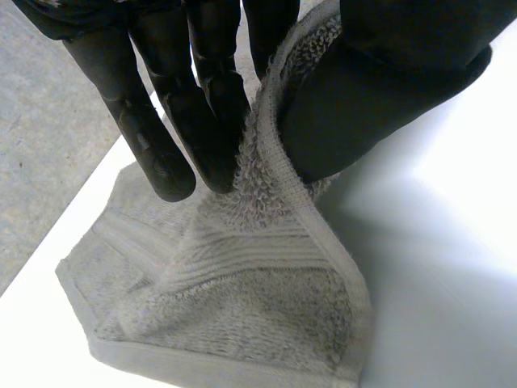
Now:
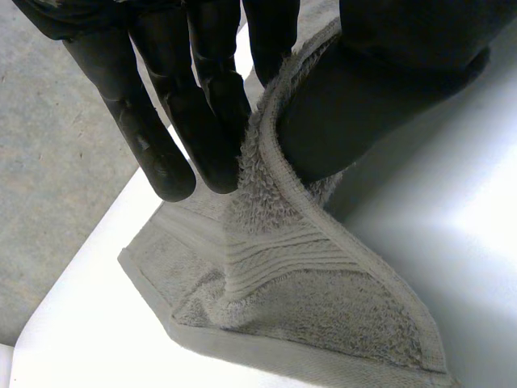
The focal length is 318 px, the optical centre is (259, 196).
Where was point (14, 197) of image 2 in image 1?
out of view
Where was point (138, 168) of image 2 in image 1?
[89, 178]
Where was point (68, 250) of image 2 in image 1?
[7, 270]
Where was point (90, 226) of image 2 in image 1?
[33, 243]
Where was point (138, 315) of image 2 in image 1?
[79, 344]
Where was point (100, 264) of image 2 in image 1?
[42, 286]
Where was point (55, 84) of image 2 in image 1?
out of view
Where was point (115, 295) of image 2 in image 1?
[56, 321]
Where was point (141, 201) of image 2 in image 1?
[90, 214]
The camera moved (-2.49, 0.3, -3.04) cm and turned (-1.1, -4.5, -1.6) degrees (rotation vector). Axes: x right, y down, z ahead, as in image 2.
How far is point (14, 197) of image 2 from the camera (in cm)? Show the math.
Match in image 1: out of view, so can't triangulate
Depth by eye ≈ 55.6 cm
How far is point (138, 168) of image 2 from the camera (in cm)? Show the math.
Match in image 1: (89, 178)
Lens distortion: small
With the camera's turn undone = (89, 178) rotated by (1.1, 4.5, 1.6) degrees = (120, 168)
Shift in x = 120 − 138 = -18 px
Pixels from centre = 120 − 259 = -139 px
Depth = (focal length × move right − pixels from centre × move ahead) / shift = (318 × (-2.49) − (-139) × (-3.04)) / (-18) = (-791.82 − 422.56) / (-18) = -1214.38 / (-18) = 67.5 cm
